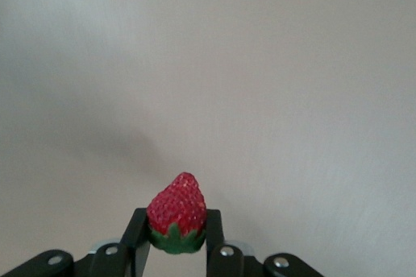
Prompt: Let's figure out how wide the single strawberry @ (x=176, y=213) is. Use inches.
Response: 1.1 in

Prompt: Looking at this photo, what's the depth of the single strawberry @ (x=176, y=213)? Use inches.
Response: 5.5 in

